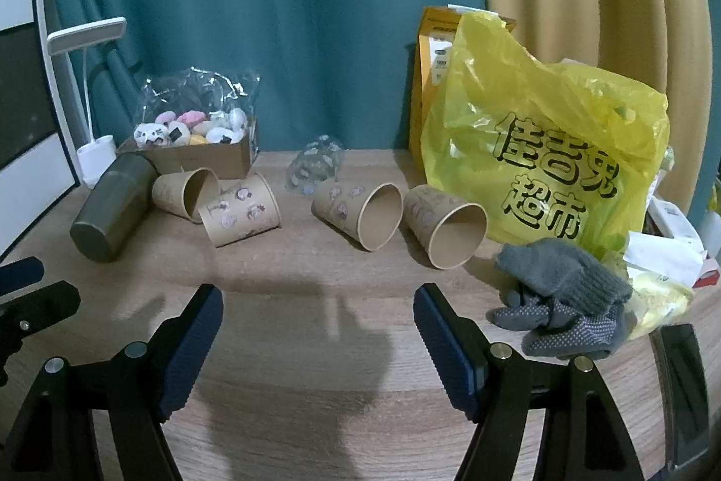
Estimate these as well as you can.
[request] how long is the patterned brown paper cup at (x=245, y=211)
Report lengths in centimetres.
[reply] About 8.3 cm, I think.
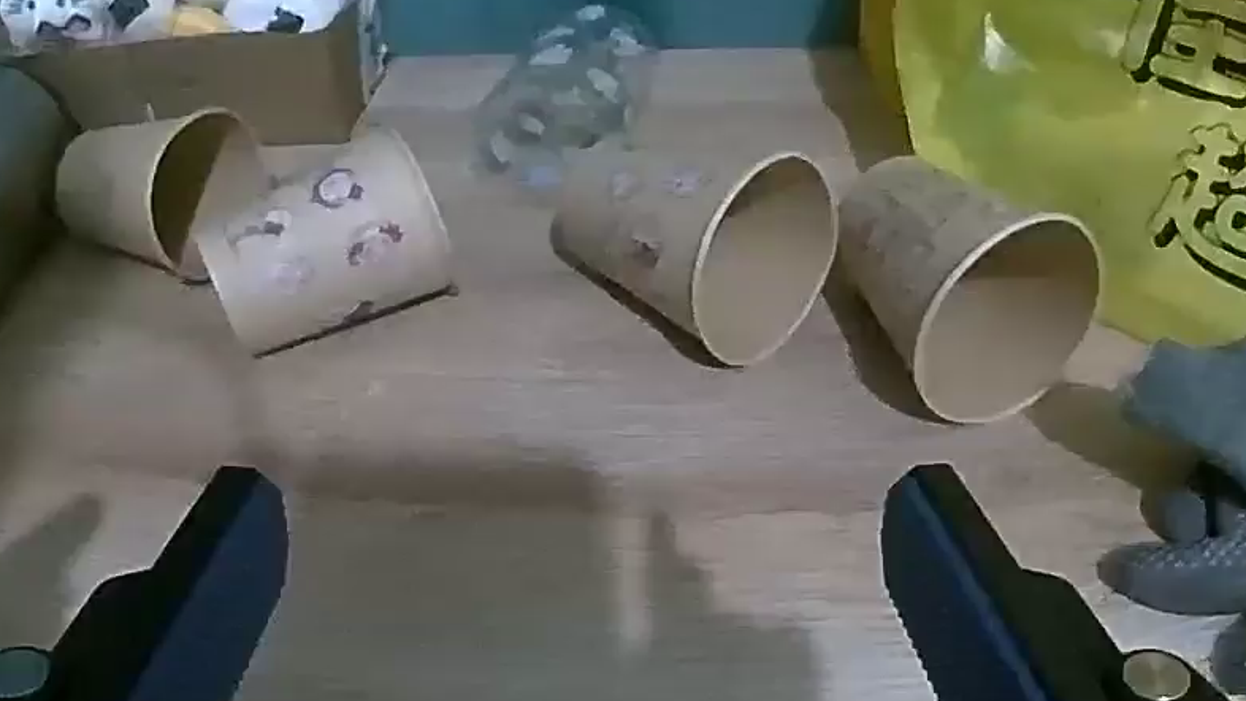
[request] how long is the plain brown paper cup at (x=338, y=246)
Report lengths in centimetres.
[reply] About 8.3 cm, I think.
